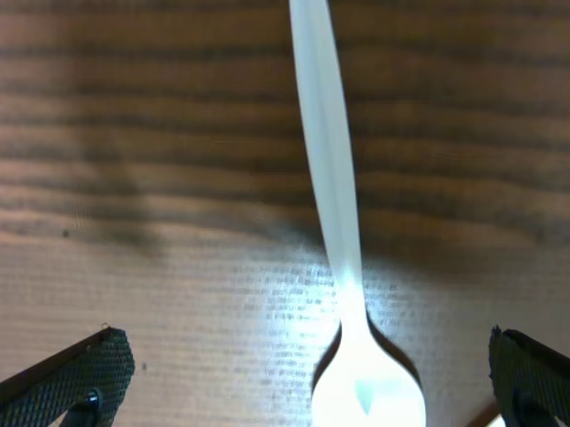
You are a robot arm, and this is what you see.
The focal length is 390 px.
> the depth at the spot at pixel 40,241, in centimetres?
It's about 12.9 cm away.
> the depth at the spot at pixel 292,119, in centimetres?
It's about 11.0 cm away.
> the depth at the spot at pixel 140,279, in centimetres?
It's about 12.9 cm away.
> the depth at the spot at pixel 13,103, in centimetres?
It's about 11.8 cm away.
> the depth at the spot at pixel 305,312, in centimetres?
It's about 12.5 cm away.
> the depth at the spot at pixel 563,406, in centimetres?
It's about 6.5 cm away.
